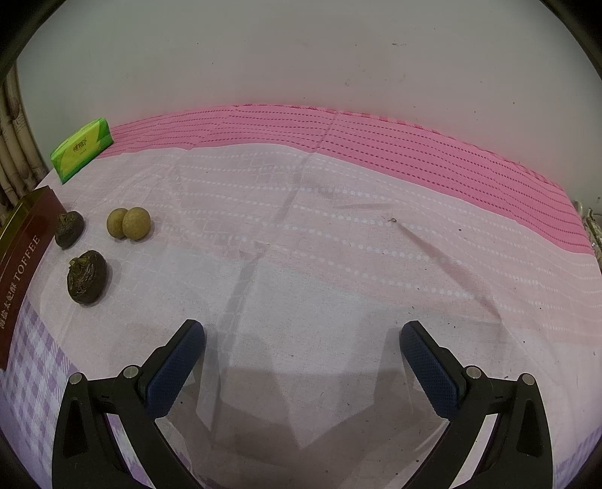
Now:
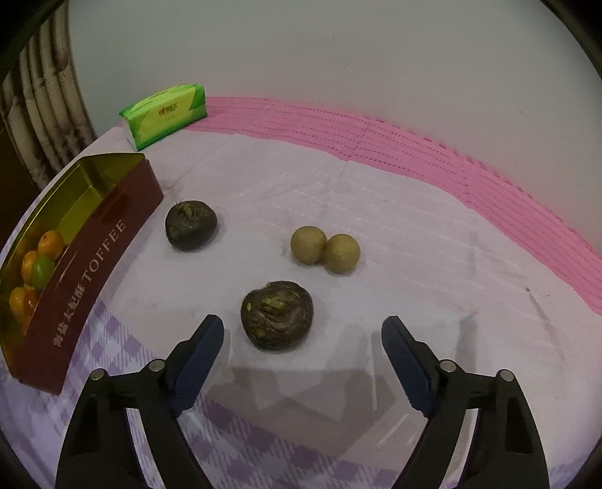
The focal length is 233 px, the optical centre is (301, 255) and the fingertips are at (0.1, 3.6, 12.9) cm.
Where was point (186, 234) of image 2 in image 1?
[63, 236]
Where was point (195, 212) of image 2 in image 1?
[66, 218]
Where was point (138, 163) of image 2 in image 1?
[44, 192]
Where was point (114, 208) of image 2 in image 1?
[30, 227]
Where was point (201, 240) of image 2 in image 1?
[74, 239]
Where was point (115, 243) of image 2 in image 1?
[34, 253]
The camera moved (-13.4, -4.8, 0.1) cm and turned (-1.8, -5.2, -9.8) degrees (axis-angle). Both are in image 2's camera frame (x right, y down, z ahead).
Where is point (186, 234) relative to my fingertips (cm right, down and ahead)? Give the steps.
Match in image 1: (63, 236)
Lens distortion: too large to triangulate
Estimated depth: about 15.1 cm
Right of the camera: about -8.2 cm
Down from the camera: about -1.5 cm
Offset = (right, down, depth) - fingertips = (-8.2, -1.5, 15.1) - (0.1, 3.6, 12.9) = (-8.3, -5.1, 2.2) cm
Between the fingers? no
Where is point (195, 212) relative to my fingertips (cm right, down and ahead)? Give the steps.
Match in image 1: (66, 218)
Lens distortion: too large to triangulate
Estimated depth: about 15.6 cm
Right of the camera: about -7.8 cm
Down from the camera: about -3.2 cm
Offset = (right, down, depth) - fingertips = (-7.8, -3.2, 15.6) - (0.1, 3.6, 12.9) = (-7.9, -6.8, 2.7) cm
Between the fingers? no
